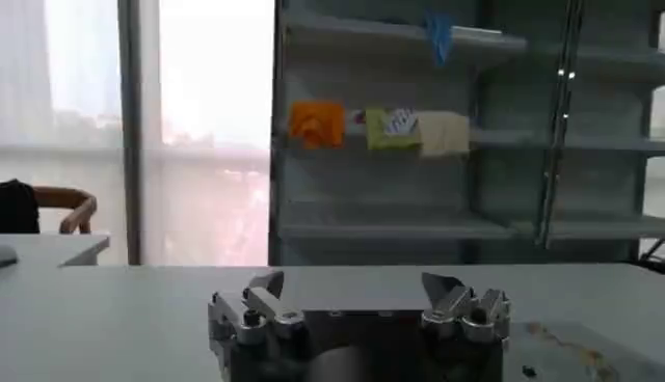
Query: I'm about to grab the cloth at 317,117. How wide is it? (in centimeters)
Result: The cloth at 317,117 is roughly 18.0 centimeters across.
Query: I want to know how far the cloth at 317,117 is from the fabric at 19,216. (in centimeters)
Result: The actual distance between the cloth at 317,117 and the fabric at 19,216 is close to 131.0 centimeters.
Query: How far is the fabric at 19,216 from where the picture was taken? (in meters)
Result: The fabric at 19,216 lies at roughly 1.396 meters from the camera.
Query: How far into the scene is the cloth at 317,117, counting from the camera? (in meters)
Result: The cloth at 317,117 has a depth from the camera of 1.130 meters.
